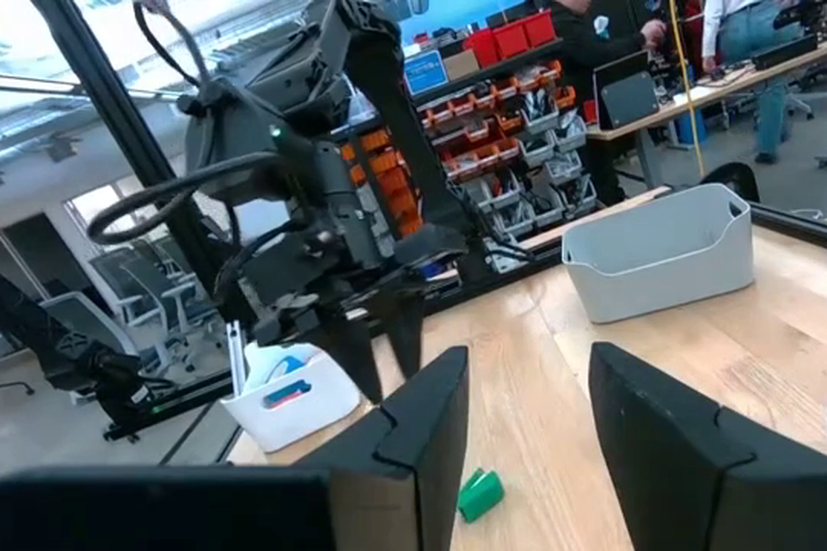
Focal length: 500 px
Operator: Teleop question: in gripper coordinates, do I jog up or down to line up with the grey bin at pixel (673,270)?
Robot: down
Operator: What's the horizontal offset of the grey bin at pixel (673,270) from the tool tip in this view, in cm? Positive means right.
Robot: 18.5
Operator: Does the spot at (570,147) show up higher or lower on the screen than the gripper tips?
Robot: higher
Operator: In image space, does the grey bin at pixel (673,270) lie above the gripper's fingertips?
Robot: yes
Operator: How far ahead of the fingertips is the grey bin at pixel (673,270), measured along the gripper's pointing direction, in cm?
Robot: 38.0
